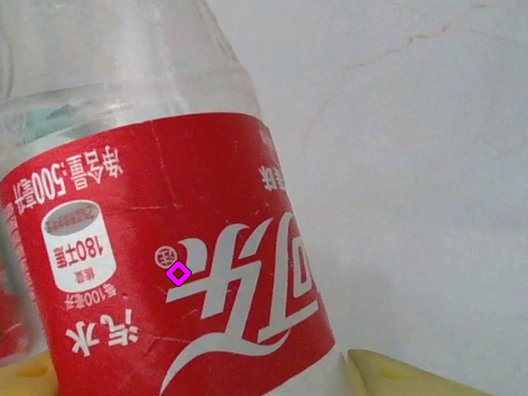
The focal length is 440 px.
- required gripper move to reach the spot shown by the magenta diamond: Left by 0.6 centimeters, then up by 3.5 centimeters, then back by 1.3 centimeters.
